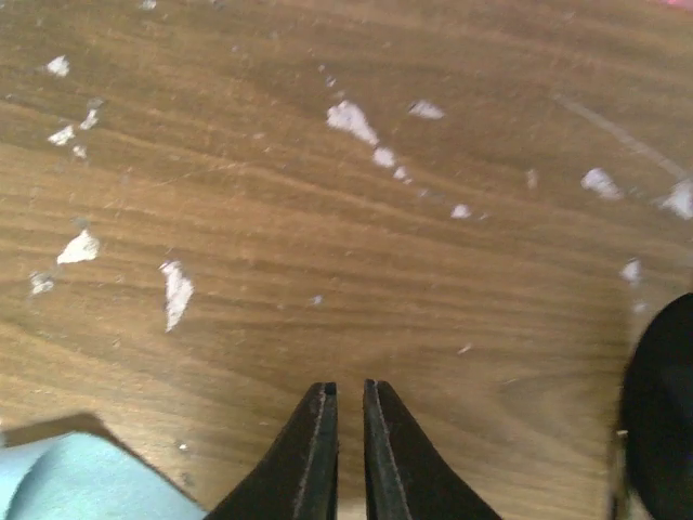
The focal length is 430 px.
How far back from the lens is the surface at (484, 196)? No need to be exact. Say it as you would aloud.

one hundred seven millimetres

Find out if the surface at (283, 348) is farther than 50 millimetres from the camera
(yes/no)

yes

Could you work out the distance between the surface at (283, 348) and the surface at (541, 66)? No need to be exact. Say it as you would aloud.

ninety-seven millimetres

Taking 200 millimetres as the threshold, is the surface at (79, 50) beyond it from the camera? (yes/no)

no

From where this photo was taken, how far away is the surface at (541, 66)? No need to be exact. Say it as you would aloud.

one hundred nine millimetres

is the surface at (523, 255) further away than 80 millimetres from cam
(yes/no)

yes

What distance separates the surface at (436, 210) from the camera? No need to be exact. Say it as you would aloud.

one hundred six millimetres

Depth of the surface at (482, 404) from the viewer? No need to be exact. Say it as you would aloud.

one hundred seven millimetres

